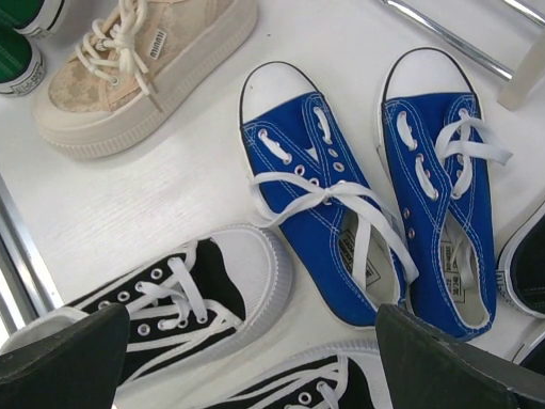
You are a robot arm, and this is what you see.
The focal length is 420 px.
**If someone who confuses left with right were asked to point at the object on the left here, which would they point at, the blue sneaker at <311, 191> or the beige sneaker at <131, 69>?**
the blue sneaker

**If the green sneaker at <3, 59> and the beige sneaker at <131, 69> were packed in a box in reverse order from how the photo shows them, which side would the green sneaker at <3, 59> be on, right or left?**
right

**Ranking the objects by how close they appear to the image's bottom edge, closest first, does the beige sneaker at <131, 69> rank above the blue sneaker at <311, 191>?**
no

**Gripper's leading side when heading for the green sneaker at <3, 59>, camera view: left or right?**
left

